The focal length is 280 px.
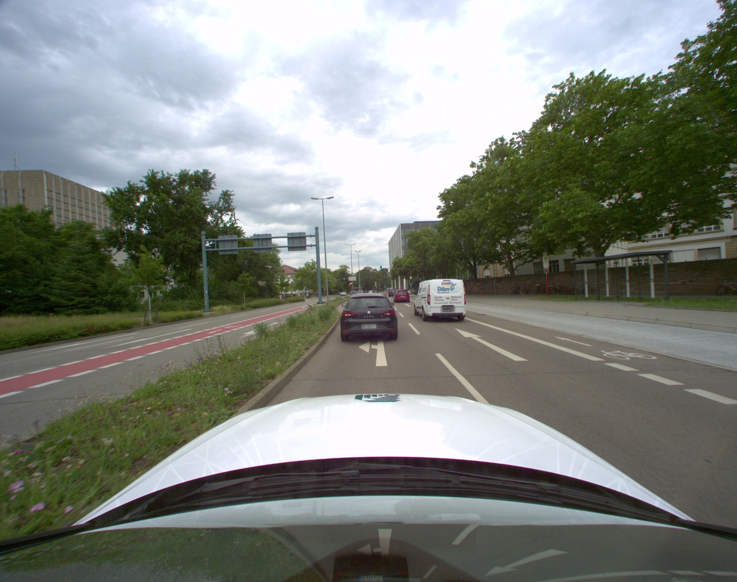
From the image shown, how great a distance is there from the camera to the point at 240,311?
99.6 ft

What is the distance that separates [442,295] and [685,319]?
770cm

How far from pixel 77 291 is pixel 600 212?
1716 inches

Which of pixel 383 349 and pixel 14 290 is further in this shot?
pixel 14 290

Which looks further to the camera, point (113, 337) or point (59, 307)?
point (59, 307)

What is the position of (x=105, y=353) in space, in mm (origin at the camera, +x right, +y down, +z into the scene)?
(-9143, 2167, 9412)

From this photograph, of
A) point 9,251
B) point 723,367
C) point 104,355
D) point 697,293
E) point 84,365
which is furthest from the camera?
point 9,251

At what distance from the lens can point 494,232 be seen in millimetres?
25801

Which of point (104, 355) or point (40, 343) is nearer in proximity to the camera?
point (104, 355)

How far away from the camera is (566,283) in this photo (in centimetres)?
2644

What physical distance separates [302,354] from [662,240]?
57.1 metres

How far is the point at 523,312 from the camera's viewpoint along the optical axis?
15.5 metres

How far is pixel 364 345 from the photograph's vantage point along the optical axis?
24.8 feet

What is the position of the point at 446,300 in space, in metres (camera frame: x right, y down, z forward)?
(3.16, 0.49, 12.02)

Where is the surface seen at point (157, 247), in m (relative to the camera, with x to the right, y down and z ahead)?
(-26.94, -5.12, 34.43)

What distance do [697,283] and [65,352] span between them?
111 feet

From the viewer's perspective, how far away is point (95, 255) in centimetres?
3117

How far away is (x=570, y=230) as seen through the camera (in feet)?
60.3

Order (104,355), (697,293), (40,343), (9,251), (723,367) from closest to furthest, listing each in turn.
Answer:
(723,367) → (104,355) → (40,343) → (697,293) → (9,251)

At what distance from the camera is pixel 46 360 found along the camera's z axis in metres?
9.01

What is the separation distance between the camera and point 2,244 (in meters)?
22.5

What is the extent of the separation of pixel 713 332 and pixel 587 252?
25.7 meters

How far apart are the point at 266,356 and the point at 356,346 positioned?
244cm
